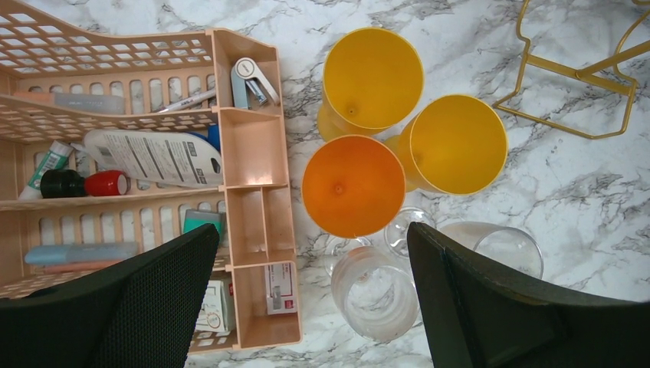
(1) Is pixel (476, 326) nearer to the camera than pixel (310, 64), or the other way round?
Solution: pixel (476, 326)
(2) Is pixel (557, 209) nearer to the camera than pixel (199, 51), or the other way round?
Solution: pixel (199, 51)
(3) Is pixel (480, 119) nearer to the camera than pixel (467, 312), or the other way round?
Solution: pixel (467, 312)
